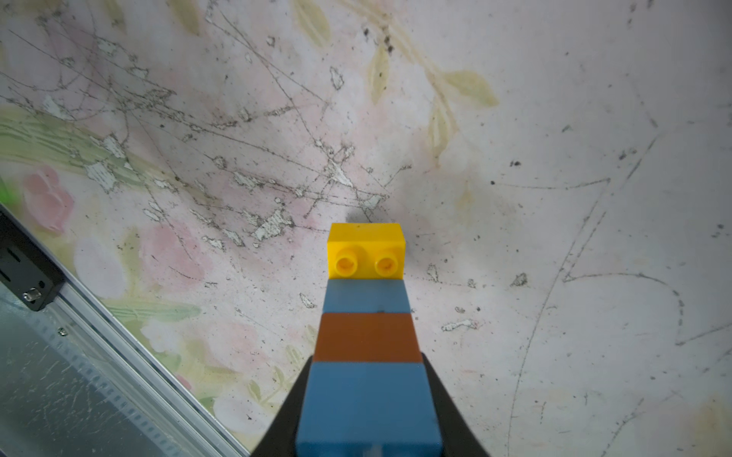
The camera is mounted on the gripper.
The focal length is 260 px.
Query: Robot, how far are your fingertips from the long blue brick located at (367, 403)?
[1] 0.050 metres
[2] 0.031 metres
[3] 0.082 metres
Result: [2] 0.031 metres
